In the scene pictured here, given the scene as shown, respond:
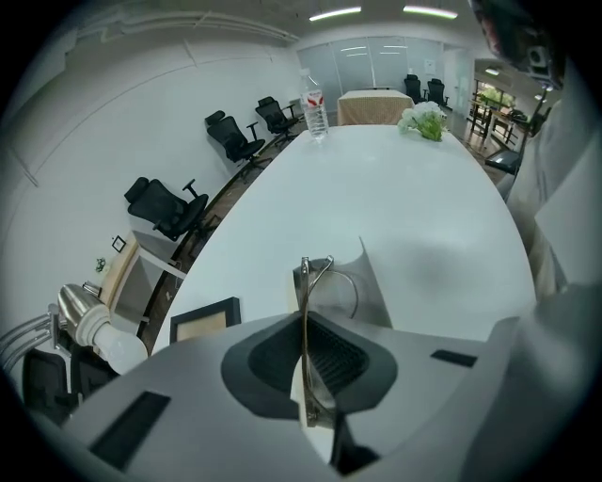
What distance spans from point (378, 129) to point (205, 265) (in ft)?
2.136

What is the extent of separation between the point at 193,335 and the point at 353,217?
1.005 feet

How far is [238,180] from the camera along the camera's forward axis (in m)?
2.348

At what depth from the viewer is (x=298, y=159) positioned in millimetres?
372

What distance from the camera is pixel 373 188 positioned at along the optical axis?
232 millimetres

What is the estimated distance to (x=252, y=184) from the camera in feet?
1.179

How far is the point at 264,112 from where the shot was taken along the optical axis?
85.54 inches

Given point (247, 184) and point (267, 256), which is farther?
point (247, 184)

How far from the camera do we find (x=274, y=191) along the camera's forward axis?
1.016ft

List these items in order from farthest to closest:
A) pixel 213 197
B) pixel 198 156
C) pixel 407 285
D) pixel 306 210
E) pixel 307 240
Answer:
pixel 213 197 > pixel 198 156 > pixel 306 210 > pixel 307 240 > pixel 407 285

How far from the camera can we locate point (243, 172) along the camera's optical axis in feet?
7.717

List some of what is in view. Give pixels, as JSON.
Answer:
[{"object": "open grey glasses case", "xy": [370, 298]}, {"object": "thin metal-framed glasses", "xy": [304, 281]}]

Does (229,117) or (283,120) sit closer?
(229,117)

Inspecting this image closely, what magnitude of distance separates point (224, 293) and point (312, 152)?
0.421 meters

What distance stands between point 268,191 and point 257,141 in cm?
234.2

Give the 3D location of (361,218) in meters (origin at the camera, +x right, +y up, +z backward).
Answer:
(0.092, 0.035, -0.204)

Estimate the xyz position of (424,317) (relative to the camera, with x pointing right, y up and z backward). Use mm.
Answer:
(132, -81, -112)

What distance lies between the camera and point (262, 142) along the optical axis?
1888 millimetres
